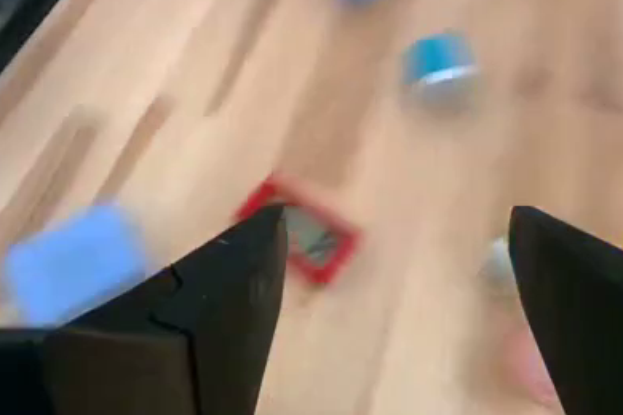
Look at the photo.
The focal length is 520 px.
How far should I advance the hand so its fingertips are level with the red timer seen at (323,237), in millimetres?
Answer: 148 millimetres.
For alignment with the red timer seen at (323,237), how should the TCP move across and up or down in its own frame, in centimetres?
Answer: Left: 2.6 centimetres, then down: 9.1 centimetres.
